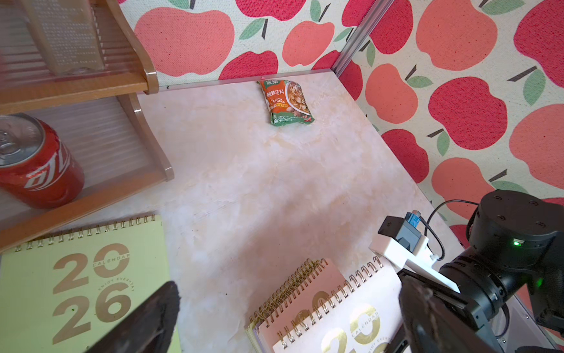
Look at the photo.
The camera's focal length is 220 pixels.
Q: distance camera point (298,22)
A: 52.1 centimetres
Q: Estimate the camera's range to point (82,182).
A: 28.7 centimetres
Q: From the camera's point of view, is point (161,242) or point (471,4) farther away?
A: Point (471,4)
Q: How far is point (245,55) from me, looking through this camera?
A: 50.9 centimetres
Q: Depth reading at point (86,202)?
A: 27.3 centimetres
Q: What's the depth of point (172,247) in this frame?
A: 31.4 centimetres
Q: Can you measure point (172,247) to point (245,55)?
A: 41.9 centimetres
